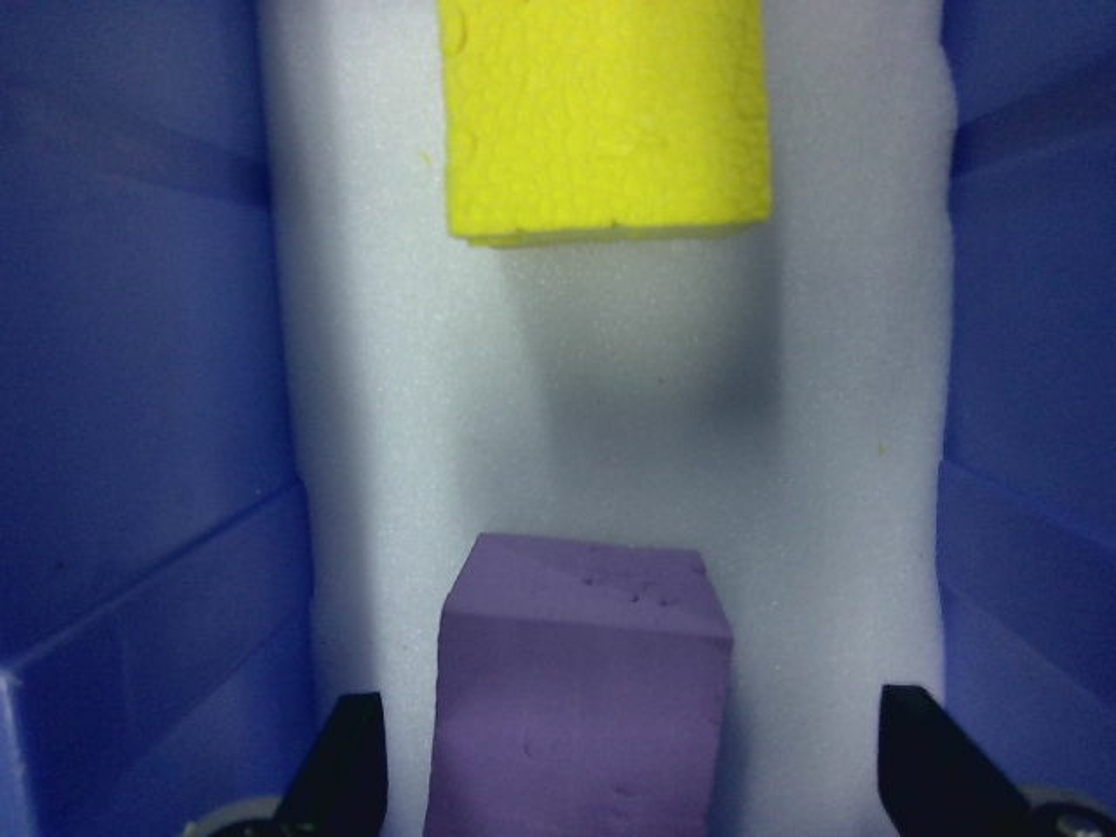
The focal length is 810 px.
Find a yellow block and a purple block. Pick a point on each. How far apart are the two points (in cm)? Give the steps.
Yellow block: pixel (611, 117), depth ~ 14.1 cm
Purple block: pixel (583, 653), depth ~ 15.8 cm
Difference in the image plane ~ 9.9 cm
Depth difference = 15.8 - 14.1 = 1.7 cm
Straight-line distance = sqrt(difference in the image plane**2 + depth difference**2) = sqrt(9.9**2 + 1.7**2) = 10.0 cm
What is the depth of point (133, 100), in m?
0.152
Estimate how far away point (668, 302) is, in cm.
20.6
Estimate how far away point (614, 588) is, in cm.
18.1
